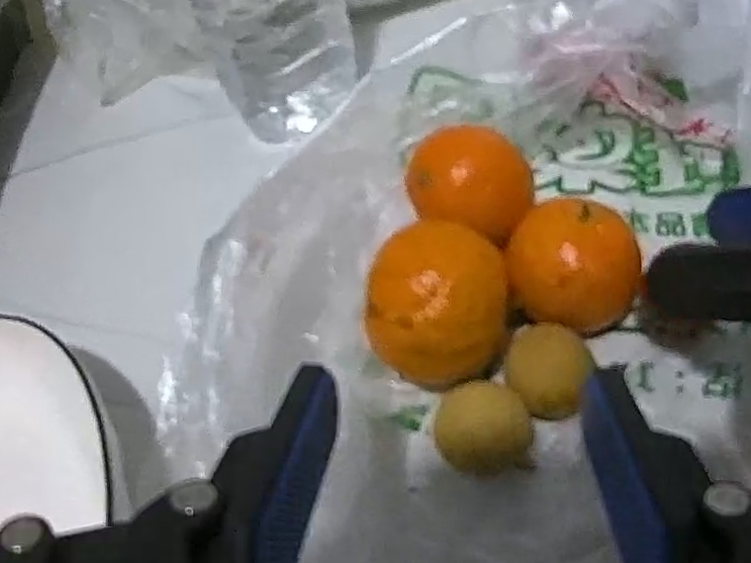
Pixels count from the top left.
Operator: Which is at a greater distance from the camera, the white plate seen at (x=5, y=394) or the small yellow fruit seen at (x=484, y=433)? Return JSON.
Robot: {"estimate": "white plate"}
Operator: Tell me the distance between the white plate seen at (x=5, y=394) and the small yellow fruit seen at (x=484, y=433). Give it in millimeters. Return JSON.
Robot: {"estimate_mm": 176}
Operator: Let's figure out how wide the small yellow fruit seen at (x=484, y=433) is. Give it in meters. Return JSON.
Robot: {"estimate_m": 0.024}
